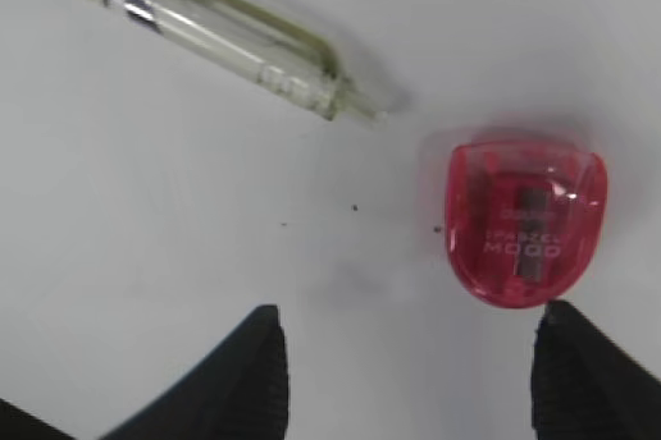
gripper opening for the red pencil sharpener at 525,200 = 4 cm
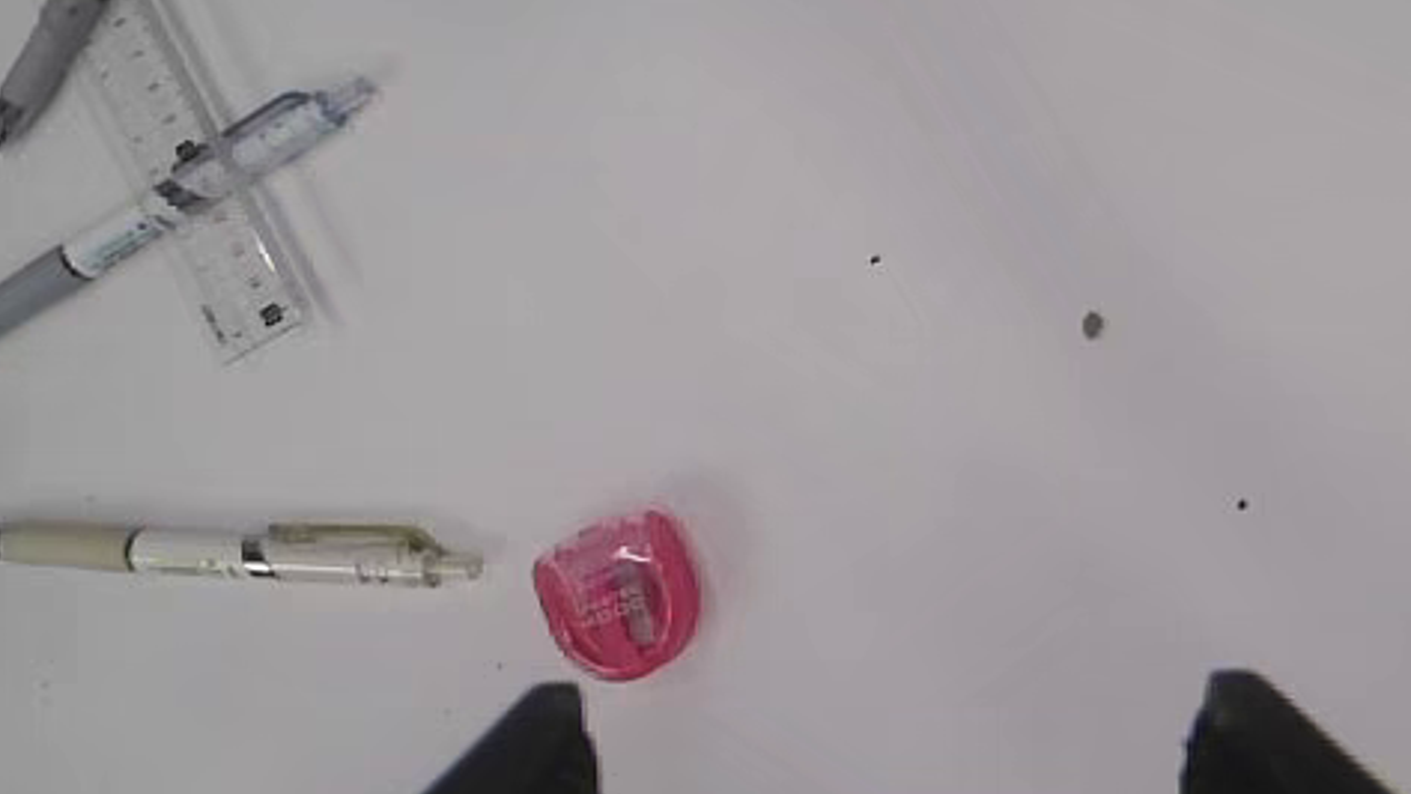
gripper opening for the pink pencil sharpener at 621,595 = 4 cm
